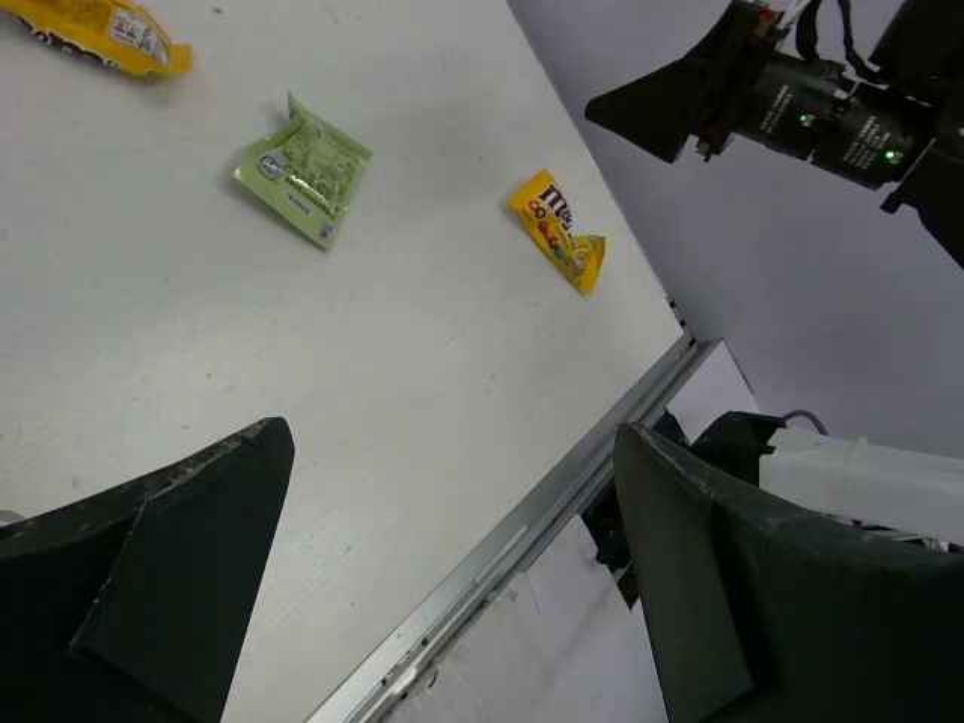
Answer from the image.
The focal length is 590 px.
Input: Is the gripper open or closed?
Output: The gripper is open.
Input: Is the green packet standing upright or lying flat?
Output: lying flat
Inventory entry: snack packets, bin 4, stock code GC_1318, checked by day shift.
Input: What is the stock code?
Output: GC_1318
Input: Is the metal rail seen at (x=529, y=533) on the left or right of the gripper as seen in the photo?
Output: Right
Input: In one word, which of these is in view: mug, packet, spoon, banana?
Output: Packet
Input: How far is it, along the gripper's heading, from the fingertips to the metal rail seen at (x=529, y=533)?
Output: About 0.138 meters
